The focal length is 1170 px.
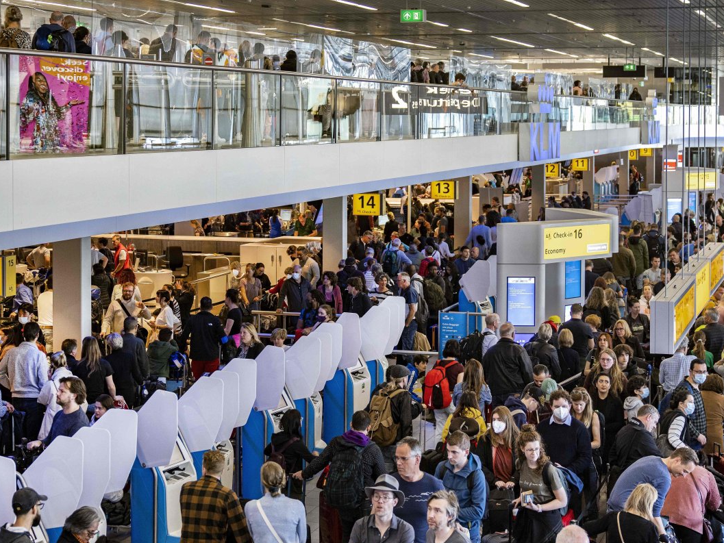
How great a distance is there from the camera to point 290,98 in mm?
15291

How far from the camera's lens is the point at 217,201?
45.1ft

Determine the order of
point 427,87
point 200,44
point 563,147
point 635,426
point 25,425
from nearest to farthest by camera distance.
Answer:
1. point 635,426
2. point 25,425
3. point 200,44
4. point 427,87
5. point 563,147

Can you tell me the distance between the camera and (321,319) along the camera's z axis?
14.1m

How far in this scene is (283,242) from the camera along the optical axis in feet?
78.0

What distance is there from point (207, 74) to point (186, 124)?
0.68 m

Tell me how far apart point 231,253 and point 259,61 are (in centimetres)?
826

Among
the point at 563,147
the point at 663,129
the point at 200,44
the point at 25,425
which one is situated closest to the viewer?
the point at 25,425

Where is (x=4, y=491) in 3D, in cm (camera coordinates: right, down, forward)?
(-225, 138, 735)

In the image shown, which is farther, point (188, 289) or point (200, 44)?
point (188, 289)

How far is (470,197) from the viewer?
28252 millimetres

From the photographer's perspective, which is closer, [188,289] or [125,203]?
[125,203]

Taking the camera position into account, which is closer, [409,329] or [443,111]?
[409,329]

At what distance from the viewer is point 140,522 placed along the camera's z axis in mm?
9097

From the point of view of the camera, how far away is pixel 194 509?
7228mm

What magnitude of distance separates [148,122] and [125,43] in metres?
1.80

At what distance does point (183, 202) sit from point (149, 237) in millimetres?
11893

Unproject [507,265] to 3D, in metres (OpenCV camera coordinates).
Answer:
(2.01, -0.08, 16.12)

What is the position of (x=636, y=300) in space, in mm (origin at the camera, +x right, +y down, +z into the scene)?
(3871, 405, 16436)

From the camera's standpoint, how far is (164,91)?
12499 mm

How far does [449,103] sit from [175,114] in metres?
9.41

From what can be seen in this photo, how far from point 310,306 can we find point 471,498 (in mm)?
8278

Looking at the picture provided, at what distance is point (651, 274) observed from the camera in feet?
57.9
